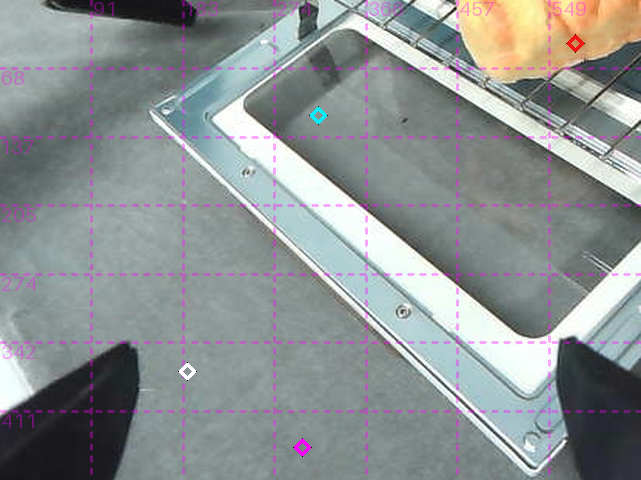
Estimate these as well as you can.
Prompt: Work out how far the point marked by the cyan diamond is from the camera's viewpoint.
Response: 44.3cm.

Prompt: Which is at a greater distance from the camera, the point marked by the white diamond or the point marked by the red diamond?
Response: The point marked by the white diamond.

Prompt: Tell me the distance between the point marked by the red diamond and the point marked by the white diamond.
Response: 24.7cm.

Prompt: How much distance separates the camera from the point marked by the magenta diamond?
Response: 33.3cm.

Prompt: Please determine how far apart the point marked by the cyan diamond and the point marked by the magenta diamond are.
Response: 20.8cm.

